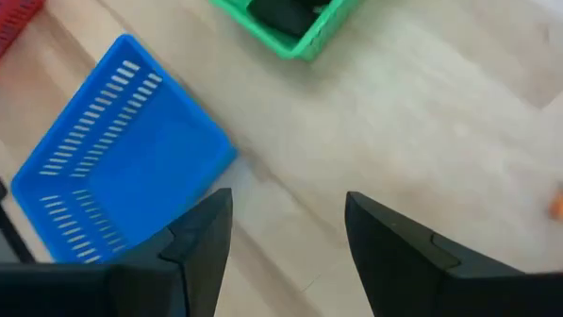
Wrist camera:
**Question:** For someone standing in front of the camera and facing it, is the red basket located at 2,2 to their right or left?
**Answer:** right

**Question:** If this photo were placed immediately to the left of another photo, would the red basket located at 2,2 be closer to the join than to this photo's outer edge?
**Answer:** no

